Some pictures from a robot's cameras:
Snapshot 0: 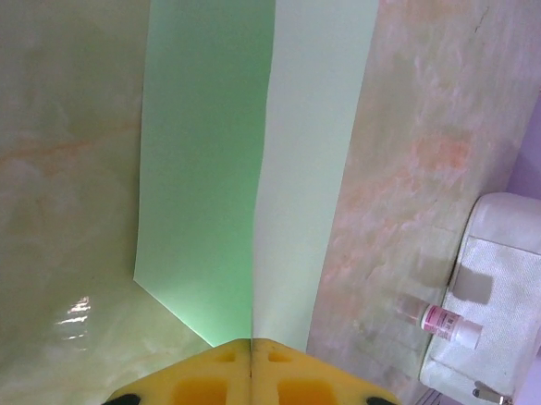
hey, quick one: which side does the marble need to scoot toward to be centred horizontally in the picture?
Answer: Left.
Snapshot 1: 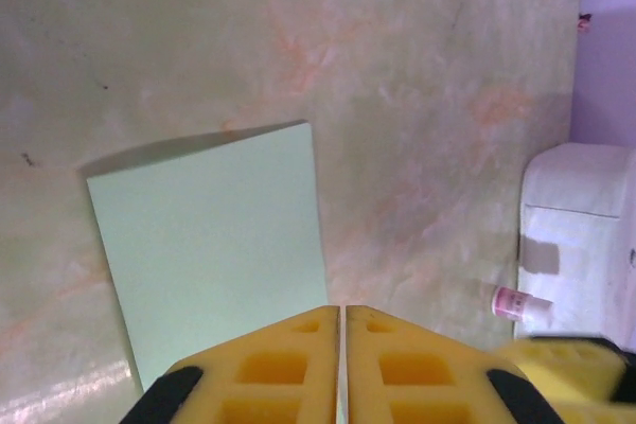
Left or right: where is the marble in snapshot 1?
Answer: Right.
